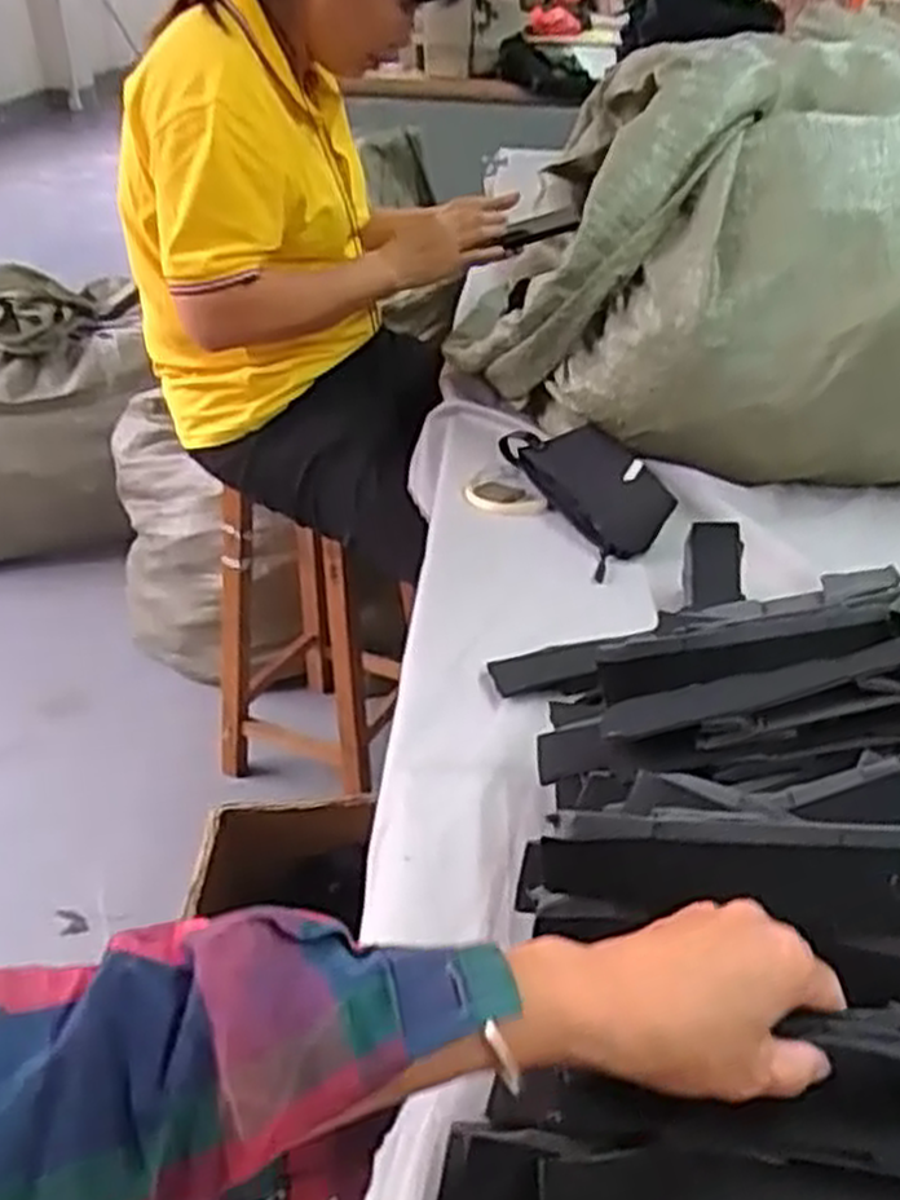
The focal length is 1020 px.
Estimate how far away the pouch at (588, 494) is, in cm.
97.6
